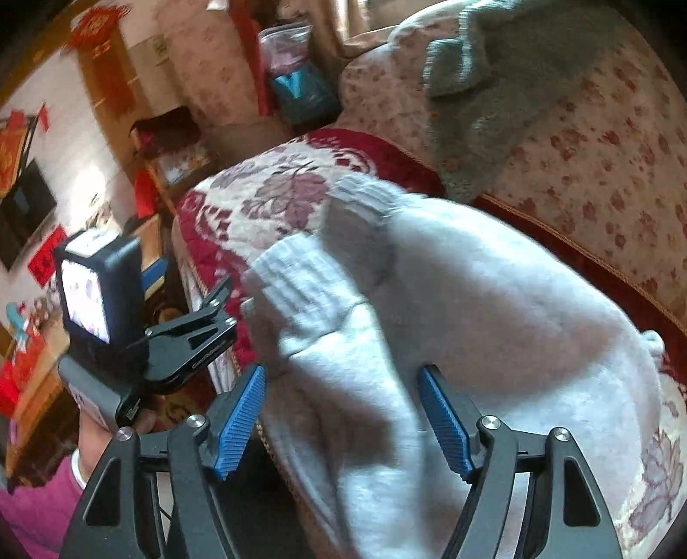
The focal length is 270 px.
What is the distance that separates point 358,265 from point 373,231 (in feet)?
0.062

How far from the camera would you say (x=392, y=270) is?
0.128 metres

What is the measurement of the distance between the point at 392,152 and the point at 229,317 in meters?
0.515

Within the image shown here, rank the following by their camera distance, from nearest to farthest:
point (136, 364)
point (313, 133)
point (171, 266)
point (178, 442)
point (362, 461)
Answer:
point (178, 442) → point (362, 461) → point (136, 364) → point (171, 266) → point (313, 133)

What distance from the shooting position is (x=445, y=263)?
10.9 cm

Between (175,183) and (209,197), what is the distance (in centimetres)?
88.4

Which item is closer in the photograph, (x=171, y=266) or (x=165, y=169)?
(x=171, y=266)

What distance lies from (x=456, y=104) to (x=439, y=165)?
0.138m

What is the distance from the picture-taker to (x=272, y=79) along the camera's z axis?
2.331ft

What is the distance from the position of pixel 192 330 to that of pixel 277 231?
0.301 m

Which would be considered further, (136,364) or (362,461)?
(136,364)

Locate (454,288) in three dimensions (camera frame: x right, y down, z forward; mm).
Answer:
(48, 4, 108)

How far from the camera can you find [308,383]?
0.107m

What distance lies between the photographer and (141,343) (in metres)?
0.121

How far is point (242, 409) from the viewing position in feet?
0.277

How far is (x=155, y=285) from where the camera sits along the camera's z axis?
1.722 ft

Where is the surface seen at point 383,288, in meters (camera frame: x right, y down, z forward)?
(0.020, 0.005, 0.131)

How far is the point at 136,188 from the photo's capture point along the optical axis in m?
1.057

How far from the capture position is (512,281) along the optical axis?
97mm

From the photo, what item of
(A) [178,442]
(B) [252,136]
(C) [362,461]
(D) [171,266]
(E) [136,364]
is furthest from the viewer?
(B) [252,136]

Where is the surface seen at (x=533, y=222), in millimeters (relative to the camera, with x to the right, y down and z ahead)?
(313, -99, 351)

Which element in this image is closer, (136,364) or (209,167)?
(136,364)

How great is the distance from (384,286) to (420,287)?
2.0cm
